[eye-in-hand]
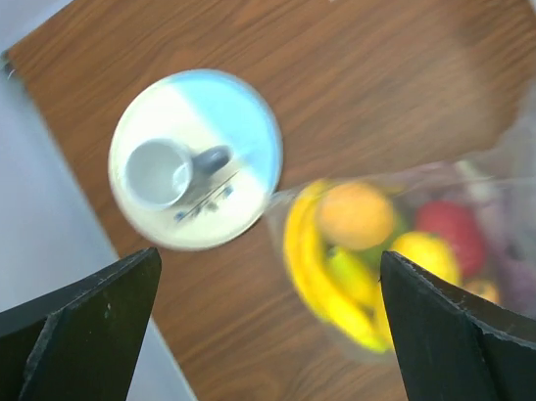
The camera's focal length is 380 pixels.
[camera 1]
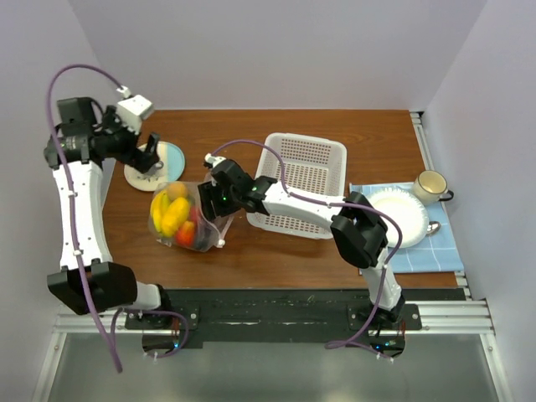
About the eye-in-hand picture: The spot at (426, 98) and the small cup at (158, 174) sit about 300 millimetres from each other.
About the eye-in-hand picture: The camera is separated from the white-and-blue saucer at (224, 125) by 450 millimetres.
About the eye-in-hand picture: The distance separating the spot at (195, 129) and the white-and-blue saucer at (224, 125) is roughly 37 millimetres.
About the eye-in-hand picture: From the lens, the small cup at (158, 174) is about 396 millimetres away.
